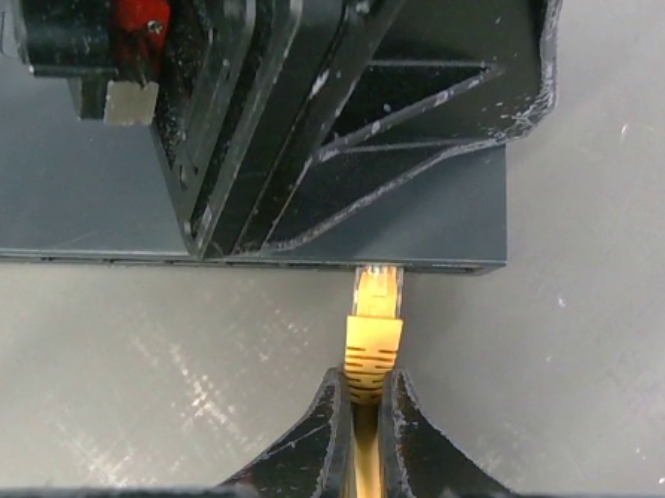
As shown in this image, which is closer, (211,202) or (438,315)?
(211,202)

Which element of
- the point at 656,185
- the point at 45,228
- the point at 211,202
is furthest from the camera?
the point at 656,185

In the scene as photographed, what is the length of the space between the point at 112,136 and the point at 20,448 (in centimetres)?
8.3

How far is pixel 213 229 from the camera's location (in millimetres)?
82

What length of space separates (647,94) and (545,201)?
4.5cm

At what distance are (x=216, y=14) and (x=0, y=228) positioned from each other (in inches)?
3.66

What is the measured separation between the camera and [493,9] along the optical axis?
85 mm

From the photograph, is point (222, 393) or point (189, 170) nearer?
point (189, 170)

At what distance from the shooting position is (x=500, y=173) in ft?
0.47

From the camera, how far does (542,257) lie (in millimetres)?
156

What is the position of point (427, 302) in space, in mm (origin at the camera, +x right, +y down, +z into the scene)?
(26, 14, 155)

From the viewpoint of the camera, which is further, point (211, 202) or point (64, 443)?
point (64, 443)

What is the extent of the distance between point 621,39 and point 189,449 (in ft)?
0.55

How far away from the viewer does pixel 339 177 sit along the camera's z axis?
4.13 inches

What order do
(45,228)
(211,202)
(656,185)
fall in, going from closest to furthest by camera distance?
(211,202) → (45,228) → (656,185)

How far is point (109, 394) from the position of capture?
154 mm

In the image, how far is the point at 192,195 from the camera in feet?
0.28

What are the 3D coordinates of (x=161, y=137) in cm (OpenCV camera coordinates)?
(-2.6, -1.7, 9.5)

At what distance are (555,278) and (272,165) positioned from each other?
0.356 ft

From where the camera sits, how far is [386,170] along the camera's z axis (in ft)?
0.36

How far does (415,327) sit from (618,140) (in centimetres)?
7.9

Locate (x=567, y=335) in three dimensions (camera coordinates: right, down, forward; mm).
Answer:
(64, 23, 152)

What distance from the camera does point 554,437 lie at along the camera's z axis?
0.15 meters
